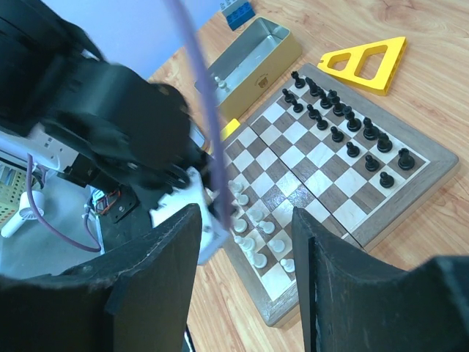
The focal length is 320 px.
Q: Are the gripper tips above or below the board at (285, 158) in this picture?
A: below
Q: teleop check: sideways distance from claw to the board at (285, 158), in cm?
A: 4.5 cm right
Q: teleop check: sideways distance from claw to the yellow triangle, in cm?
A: 15.7 cm right
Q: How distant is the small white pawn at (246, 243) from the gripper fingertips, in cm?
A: 28.0 cm
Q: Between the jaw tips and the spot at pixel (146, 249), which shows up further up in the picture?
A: the jaw tips
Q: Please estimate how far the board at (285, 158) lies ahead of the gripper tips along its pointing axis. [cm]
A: 22.9 cm
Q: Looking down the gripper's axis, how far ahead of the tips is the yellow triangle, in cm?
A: 37.6 cm
